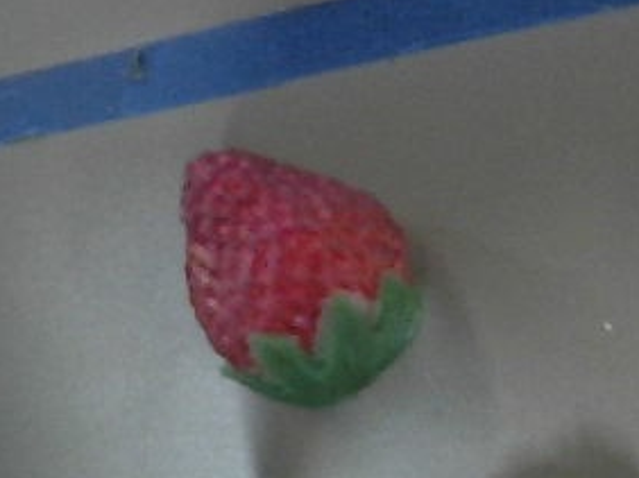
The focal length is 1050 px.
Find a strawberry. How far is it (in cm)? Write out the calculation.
Pixel: (302, 297)
Edges: (295, 168), (311, 403)
Apparent size = sqrt((311 - 295)^2 + (403 - 168)^2) = 236 px
True size ≈ 3.4 cm
Distance = focal length * true size / apparent size = 1050 * 3.4 / 236 = 15.1 cm
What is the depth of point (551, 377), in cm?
16.6
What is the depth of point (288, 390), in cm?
15.3
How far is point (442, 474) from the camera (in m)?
0.174
